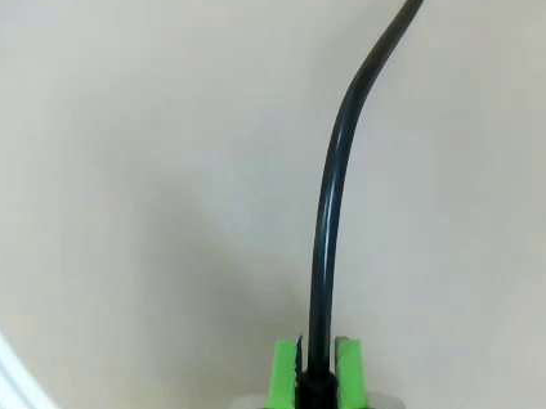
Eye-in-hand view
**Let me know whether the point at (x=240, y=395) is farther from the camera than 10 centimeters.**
Yes.

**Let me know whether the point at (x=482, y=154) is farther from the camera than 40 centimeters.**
No.

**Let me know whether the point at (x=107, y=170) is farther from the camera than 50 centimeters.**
No.

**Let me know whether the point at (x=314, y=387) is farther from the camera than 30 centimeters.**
No.

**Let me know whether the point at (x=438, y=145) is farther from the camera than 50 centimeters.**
No.

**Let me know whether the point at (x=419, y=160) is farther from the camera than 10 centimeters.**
Yes.

